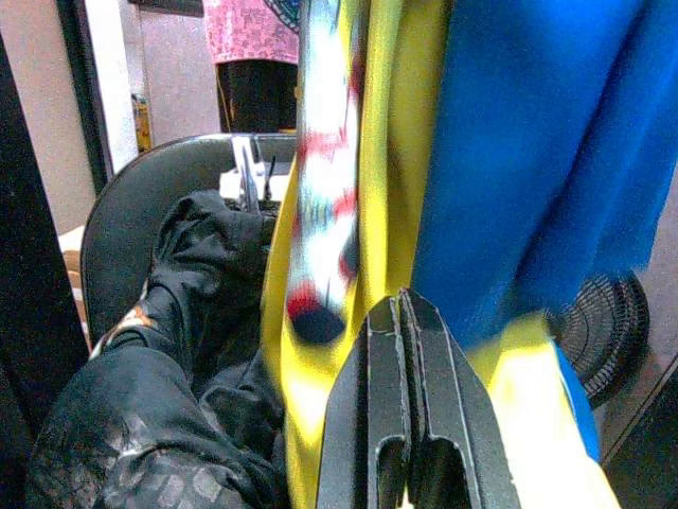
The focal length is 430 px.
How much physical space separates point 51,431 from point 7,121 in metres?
0.193

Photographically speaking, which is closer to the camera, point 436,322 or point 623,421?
point 436,322

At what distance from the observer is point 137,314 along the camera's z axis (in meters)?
0.267

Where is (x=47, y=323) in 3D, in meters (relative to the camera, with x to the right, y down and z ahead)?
(-0.218, 0.052, 0.316)

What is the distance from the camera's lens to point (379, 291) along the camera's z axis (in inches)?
4.91

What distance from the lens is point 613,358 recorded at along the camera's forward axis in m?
0.648

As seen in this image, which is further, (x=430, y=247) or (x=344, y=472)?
(x=430, y=247)

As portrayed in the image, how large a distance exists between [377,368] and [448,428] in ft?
0.055

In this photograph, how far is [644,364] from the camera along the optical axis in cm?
63.8

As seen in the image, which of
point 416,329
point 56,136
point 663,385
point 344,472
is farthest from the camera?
point 56,136

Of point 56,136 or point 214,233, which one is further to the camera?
point 56,136

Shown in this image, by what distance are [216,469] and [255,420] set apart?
0.262ft

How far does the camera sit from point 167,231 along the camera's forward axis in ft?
1.165

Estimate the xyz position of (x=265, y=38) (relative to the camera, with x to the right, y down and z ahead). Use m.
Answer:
(-0.174, -0.515, 1.007)

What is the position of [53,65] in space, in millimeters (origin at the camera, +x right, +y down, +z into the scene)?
(-507, -338, 752)

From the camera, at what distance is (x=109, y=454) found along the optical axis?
197mm

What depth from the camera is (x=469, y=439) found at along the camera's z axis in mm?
66

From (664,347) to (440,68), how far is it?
0.700 metres

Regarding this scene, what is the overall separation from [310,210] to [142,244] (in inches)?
12.50

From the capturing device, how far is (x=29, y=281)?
0.959ft

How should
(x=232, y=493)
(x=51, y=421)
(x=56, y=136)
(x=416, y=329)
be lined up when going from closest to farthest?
(x=416, y=329) < (x=232, y=493) < (x=51, y=421) < (x=56, y=136)

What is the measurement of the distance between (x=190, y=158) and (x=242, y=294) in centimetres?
15.5

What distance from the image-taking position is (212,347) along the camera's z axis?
1.011 feet
